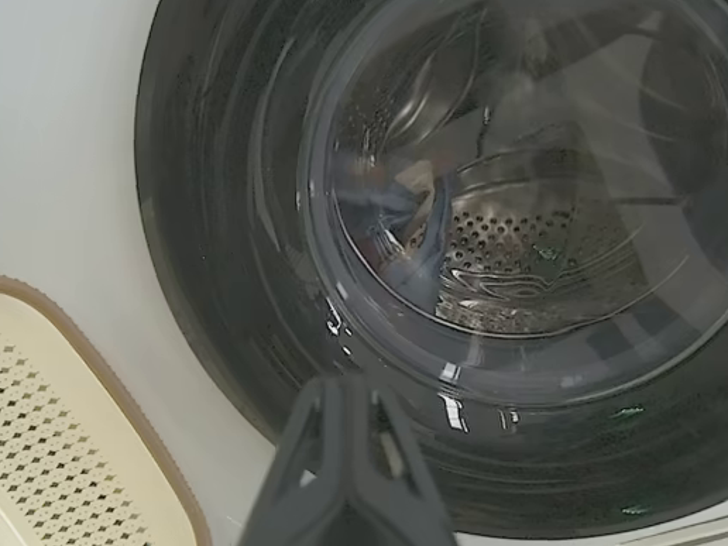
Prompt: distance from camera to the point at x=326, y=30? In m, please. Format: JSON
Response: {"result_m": 0.392}

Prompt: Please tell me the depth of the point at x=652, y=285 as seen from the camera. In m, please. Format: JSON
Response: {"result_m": 0.450}

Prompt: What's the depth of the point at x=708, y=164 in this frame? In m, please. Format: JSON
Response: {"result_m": 0.409}

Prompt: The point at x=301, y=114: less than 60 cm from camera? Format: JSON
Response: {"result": true}

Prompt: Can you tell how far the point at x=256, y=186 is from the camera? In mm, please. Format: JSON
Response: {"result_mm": 421}

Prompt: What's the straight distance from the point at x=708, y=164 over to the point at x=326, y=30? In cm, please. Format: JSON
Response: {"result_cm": 23.9}

